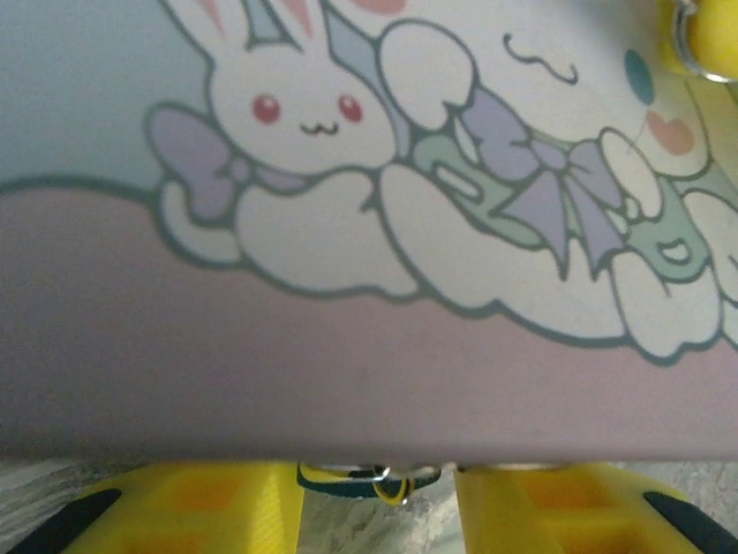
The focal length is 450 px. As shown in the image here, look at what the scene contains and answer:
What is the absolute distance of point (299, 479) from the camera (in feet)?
0.274

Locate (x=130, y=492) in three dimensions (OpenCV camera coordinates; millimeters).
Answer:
(-34, 30, 63)

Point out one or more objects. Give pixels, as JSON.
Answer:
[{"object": "padlock", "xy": [369, 478]}]

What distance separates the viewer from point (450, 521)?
0.358ft

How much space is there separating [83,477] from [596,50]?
105 millimetres

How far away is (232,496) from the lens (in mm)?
62

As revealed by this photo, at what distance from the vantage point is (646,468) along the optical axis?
144 millimetres

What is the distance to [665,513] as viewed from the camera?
5.8cm

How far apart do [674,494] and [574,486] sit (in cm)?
1.3

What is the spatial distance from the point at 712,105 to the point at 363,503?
9.7 cm

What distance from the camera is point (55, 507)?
3.04 inches

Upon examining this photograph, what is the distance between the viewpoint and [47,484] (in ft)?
0.255

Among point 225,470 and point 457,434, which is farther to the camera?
point 225,470

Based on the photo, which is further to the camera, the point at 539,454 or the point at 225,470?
the point at 225,470

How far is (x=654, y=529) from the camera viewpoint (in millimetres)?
54

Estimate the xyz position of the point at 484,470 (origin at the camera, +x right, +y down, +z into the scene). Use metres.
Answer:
(0.017, 0.030, 0.071)
